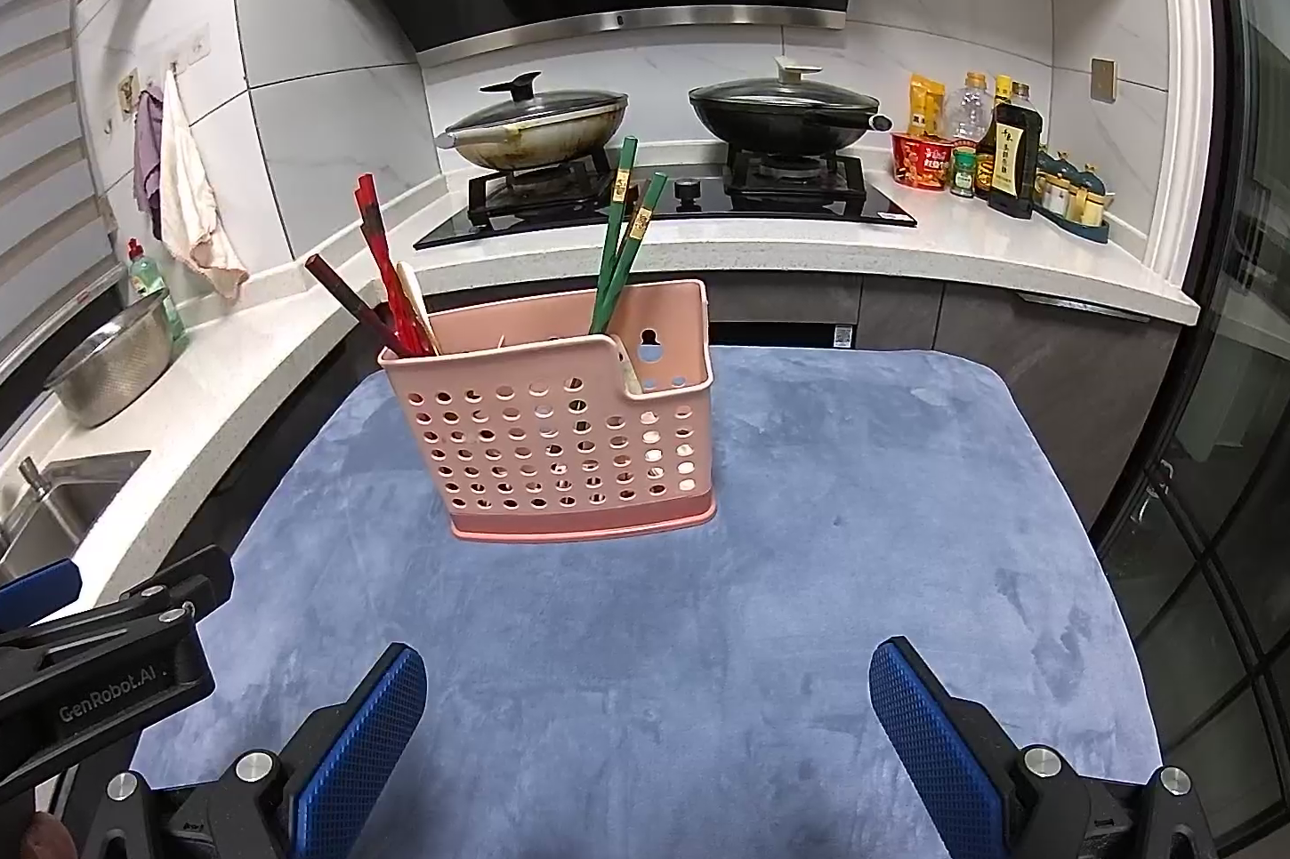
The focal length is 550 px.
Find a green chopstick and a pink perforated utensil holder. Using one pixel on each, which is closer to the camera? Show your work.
Green chopstick: at (628, 144), depth ≈ 25.6 cm
Pink perforated utensil holder: at (535, 437), depth ≈ 30.9 cm
Comparison: 25.6 < 30.9
Closer: green chopstick
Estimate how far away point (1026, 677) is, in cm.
25.5
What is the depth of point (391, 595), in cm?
34.4
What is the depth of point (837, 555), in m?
0.336
